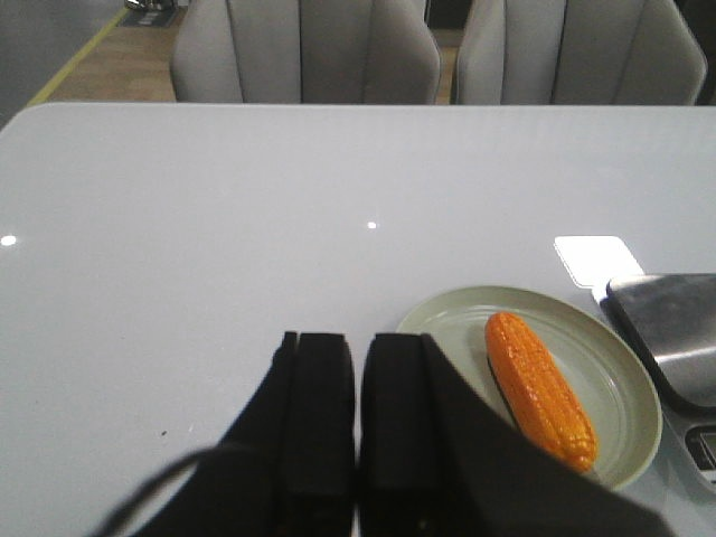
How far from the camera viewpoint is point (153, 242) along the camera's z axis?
1.871 feet

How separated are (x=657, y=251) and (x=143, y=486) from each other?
1.763 ft

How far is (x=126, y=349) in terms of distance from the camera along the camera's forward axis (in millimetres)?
457

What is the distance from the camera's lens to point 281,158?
2.359 ft

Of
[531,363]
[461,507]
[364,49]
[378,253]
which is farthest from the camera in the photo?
[364,49]

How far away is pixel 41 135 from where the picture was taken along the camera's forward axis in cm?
73.4

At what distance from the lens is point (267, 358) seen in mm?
455

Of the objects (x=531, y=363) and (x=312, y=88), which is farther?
(x=312, y=88)

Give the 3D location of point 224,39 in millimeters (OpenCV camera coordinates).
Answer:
(-243, -368, 996)

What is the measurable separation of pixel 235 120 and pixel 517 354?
1.816ft

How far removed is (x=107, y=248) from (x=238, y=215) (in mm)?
137

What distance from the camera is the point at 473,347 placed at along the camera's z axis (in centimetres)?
46.0

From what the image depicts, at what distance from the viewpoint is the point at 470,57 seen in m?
1.036

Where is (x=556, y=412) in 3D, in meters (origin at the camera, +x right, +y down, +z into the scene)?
(0.132, 0.113, 0.369)

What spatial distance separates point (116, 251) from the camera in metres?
0.556

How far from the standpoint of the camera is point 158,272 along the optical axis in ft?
1.750

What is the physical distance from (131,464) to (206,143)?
46.2 centimetres

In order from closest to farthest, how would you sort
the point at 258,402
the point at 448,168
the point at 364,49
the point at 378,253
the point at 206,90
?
the point at 258,402 → the point at 378,253 → the point at 448,168 → the point at 206,90 → the point at 364,49

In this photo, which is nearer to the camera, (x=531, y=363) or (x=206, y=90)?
(x=531, y=363)

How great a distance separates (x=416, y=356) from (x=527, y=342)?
33.8 cm

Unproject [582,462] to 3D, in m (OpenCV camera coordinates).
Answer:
(0.141, 0.138, 0.349)

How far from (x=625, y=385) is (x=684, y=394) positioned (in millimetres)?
40

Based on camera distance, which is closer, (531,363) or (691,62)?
(531,363)
